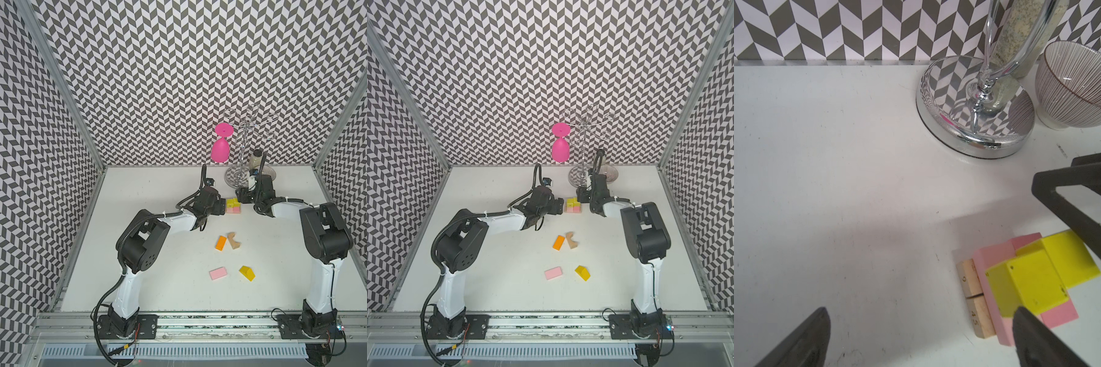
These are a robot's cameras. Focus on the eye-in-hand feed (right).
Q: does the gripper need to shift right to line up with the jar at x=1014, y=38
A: yep
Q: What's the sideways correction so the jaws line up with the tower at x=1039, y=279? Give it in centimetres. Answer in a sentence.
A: The horizontal offset in the image from the tool tip to the tower at x=1039, y=279 is 7.1 centimetres to the right.
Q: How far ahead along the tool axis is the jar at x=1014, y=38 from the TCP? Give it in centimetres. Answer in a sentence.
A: Depth-wise, along the approach, the jar at x=1014, y=38 lies in front of the fingers by 27.7 centimetres.
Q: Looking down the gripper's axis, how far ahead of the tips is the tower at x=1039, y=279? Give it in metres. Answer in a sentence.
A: The remaining forward travel before the fingers are even with the tower at x=1039, y=279 is 0.026 metres.
